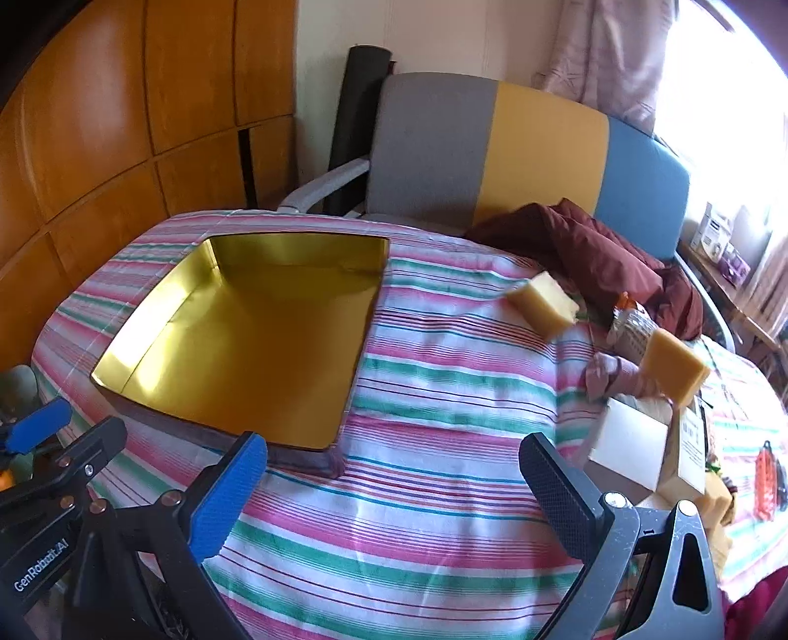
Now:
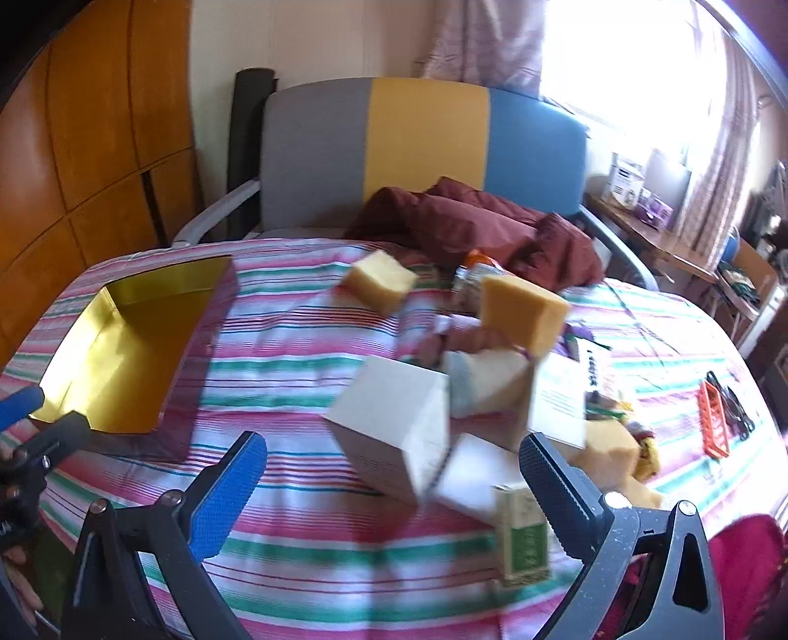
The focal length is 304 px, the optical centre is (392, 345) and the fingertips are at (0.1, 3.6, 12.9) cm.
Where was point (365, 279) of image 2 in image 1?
[539, 301]
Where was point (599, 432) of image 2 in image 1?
[710, 482]
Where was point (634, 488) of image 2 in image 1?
[718, 532]
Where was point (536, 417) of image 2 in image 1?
[680, 464]
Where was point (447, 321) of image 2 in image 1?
[615, 362]
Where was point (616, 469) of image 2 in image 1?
[715, 515]
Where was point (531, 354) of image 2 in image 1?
[676, 407]
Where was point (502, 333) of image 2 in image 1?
[655, 382]
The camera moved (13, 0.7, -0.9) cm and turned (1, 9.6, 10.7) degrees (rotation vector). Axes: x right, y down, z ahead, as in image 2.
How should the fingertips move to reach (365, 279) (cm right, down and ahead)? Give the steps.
Same point in image 1: (539, 301)
Lens distortion: too large to triangulate
Depth ≈ 35.6 cm
Right of the camera ≈ -3.2 cm
Down from the camera ≈ -7.9 cm
Offset = (right, down, depth) - fingertips = (-3.2, -7.9, 35.6) - (0.1, 3.6, 12.9) = (-3.3, -11.5, 22.7) cm
Is that point where the fingertips would close? no
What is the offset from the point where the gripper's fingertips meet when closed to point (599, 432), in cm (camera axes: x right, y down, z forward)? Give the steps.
Same point in image 1: (710, 482)
Lens distortion: too large to triangulate
Depth ≈ 19.7 cm
Right of the camera ≈ 16.8 cm
Down from the camera ≈ 7.0 cm
Offset = (right, down, depth) - fingertips = (16.8, 7.0, 19.7) - (0.1, 3.6, 12.9) = (16.7, 3.4, 6.8) cm
Is that point where the fingertips would close? no
